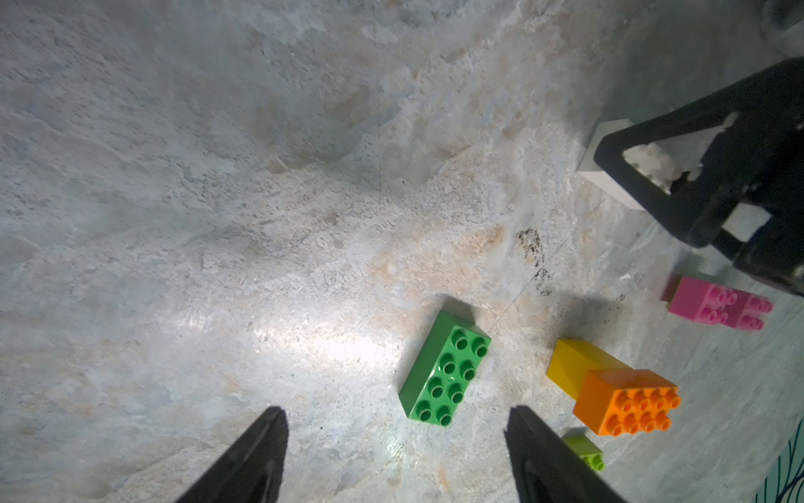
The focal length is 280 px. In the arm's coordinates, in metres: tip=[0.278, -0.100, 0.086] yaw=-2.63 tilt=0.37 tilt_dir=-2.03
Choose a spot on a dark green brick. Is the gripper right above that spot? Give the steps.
Dark green brick: pixel (445, 368)
Going straight down, the gripper lands at: (356, 312)
Gap right in the image ≈ 0.051 m
Gap up in the image ≈ -0.034 m
Image right, in the arm's axes = (cos(yaw), sin(yaw)) = (cos(-2.63), sin(-2.63)) = (-0.872, -0.490)
Image up, in the arm's axes = (-sin(yaw), cos(yaw)) = (0.490, -0.872)
Move = gap right × image right + gap up × image up = 0.051 × (-0.872, -0.490) + (-0.034) × (0.490, -0.872) = (-0.061, 0.005) m
Target = tip + move = (0.278, -0.100) + (-0.061, 0.005) = (0.217, -0.095) m
Length of the move = √((-0.061)² + 0.005²) = 0.061 m
Lined up (within 0.02 m)? 0.061 ≥ 0.02, so no
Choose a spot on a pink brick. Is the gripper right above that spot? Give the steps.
Pink brick: pixel (713, 302)
Going straight down, the gripper lands at: (356, 312)
Gap right in the image ≈ 0.287 m
Gap up in the image ≈ -0.021 m, after correcting for the viewing angle (in raw pixels, the point is above the landing spot)
Image right, in the arm's axes = (cos(yaw), sin(yaw)) = (cos(-2.63), sin(-2.63)) = (-0.872, -0.490)
Image up, in the arm's axes = (-sin(yaw), cos(yaw)) = (0.490, -0.872)
Move = gap right × image right + gap up × image up = 0.287 × (-0.872, -0.490) + (-0.021) × (0.490, -0.872) = (-0.261, -0.122) m
Target = tip + move = (0.278, -0.100) + (-0.261, -0.122) = (0.017, -0.222) m
Length of the move = √((-0.261)² + (-0.122)²) = 0.288 m
Lined up (within 0.02 m)? 0.288 ≥ 0.02, so no
